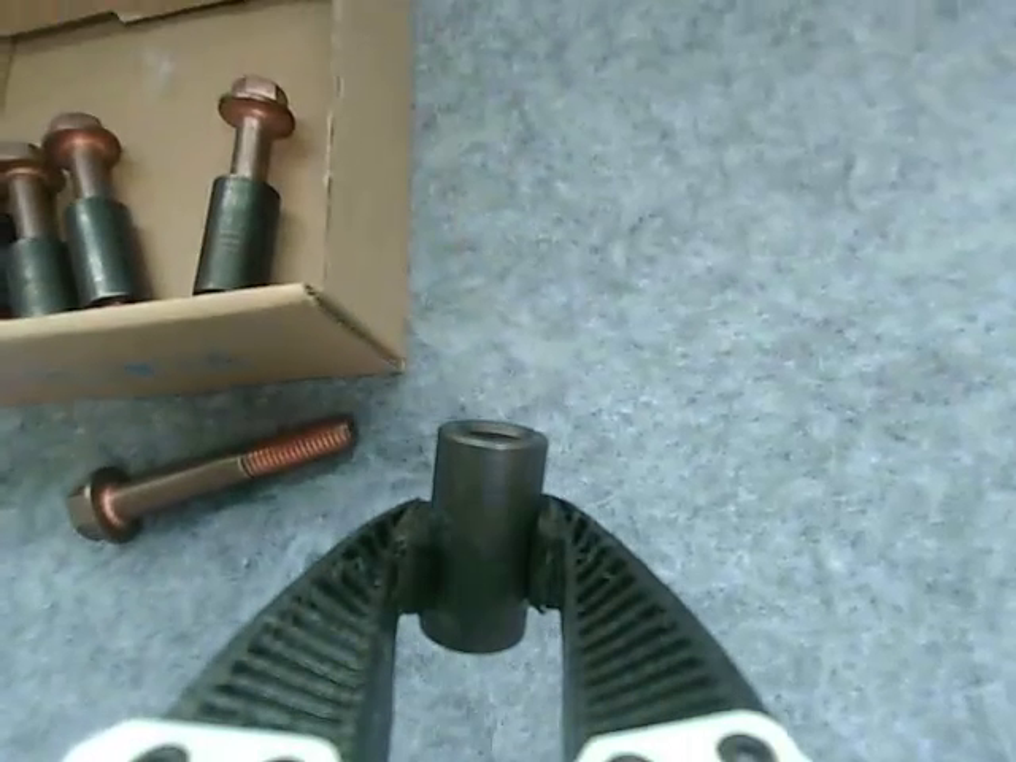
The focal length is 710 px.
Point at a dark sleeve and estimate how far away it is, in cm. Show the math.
Location: (488, 478)
Edges: (434, 530), (533, 544)
Size in pixels = √((533 − 434)² + (544 − 530)²) = 100 px
Actual size ≈ 1.6 cm
Depth = focal length × actual size / size in pixels = 710 × 1.6 / 100 = 11.4 cm
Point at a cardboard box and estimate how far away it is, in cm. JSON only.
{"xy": [369, 191], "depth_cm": 17.3}
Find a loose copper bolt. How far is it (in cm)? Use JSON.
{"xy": [208, 478], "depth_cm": 18.4}
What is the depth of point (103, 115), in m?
0.234
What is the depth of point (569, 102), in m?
0.202
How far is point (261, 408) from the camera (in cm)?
19.7
